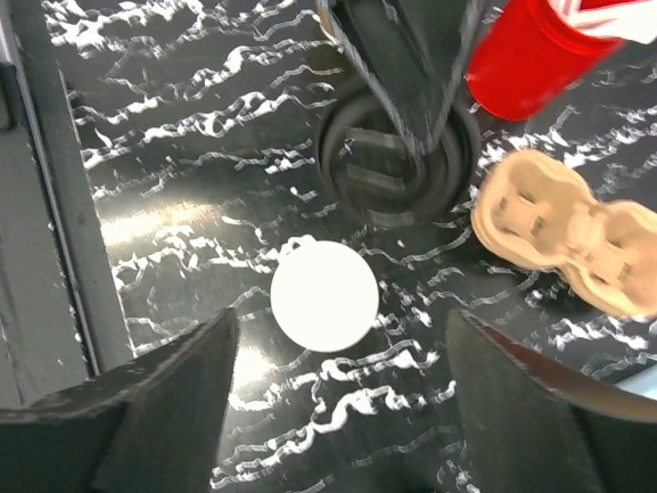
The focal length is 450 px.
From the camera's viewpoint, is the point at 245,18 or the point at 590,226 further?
the point at 245,18

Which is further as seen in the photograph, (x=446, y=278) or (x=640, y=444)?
(x=446, y=278)

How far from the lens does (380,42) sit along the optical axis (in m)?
0.185

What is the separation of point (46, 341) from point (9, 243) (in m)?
0.102

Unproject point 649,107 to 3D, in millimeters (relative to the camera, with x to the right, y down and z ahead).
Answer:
(396, -172, 533)

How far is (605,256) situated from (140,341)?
0.489 meters

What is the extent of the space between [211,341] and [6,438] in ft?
0.228

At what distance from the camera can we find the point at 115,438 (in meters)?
0.070

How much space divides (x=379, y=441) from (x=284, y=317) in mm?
184

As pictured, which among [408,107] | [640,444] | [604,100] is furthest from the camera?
[604,100]

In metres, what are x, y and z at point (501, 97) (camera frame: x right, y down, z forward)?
(0.189, -0.162, 0.481)

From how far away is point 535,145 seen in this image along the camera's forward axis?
0.511 metres

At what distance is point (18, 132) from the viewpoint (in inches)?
18.07

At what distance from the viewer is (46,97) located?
18.55 inches

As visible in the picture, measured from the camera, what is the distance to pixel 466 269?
479 millimetres

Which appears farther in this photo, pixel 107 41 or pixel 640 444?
pixel 107 41

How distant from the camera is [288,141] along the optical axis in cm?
48.5

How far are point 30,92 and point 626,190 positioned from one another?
0.667 metres

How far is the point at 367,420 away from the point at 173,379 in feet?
1.279

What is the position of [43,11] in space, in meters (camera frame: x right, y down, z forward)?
(-0.299, -0.246, 0.485)

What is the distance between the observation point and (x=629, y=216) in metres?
0.434

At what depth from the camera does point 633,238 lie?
450 mm

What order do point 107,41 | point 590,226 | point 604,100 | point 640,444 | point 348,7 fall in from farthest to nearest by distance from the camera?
point 604,100, point 107,41, point 590,226, point 348,7, point 640,444
